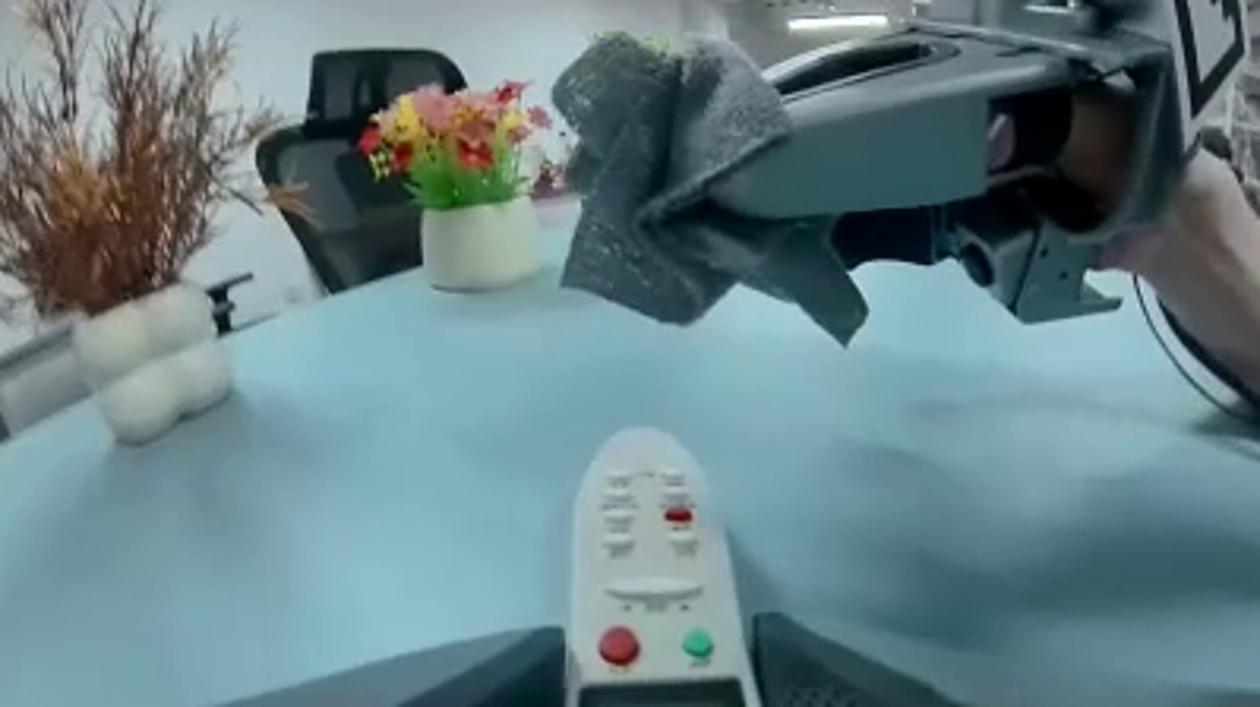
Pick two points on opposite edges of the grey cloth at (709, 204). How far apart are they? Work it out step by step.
True span ≈ 6.6 cm
Endpoints: (703, 314), (720, 43)
Span in pixels = sqrt((720 - 703)^2 + (314 - 43)^2) = 272 px
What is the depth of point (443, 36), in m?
2.66
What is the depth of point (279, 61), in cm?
193.0
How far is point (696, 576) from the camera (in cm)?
12.2
